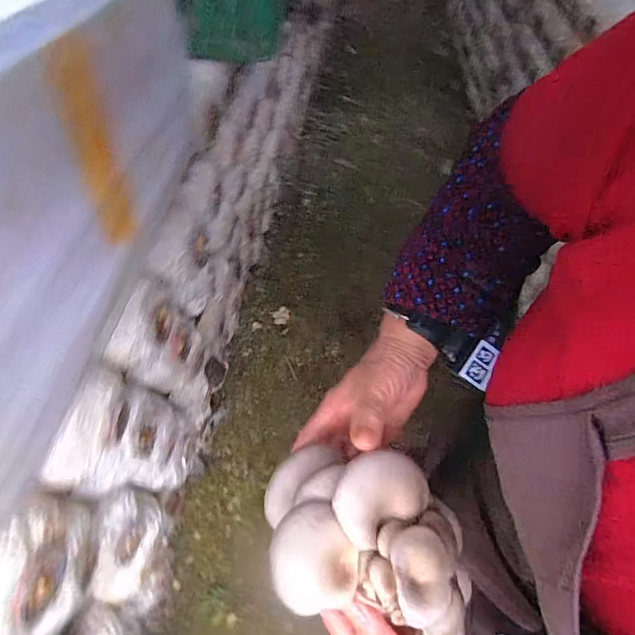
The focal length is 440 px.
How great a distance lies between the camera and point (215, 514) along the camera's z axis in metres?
1.102

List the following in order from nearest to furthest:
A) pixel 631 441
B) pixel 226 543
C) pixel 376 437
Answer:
pixel 631 441 → pixel 376 437 → pixel 226 543

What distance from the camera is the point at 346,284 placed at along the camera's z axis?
1.638 meters

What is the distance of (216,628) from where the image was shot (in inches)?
38.73

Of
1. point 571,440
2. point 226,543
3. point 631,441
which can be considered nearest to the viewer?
point 631,441

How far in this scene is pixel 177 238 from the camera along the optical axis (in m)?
0.666

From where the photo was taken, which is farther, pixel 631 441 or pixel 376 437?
pixel 376 437

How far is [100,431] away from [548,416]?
469 millimetres

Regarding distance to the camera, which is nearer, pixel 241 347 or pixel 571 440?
pixel 571 440

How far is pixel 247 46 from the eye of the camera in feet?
2.538

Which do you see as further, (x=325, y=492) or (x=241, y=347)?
(x=241, y=347)

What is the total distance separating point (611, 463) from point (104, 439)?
1.641ft

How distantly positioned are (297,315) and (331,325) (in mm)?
130

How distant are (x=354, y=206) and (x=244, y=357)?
831mm

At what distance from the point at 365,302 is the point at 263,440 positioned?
653 mm

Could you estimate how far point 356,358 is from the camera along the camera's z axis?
1466 mm

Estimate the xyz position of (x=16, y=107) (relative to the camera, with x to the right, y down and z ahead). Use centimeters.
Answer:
(-15.6, -10.9, 21.0)

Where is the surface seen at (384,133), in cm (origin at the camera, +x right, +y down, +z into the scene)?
(37.3, -103.0, 238.5)

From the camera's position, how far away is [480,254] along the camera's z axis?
355 millimetres

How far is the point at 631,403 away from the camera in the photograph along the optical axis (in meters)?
0.197

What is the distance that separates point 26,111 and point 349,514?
0.992 ft

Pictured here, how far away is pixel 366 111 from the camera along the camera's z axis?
259.5 cm

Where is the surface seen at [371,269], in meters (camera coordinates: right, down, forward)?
(0.204, -0.188, 1.659)
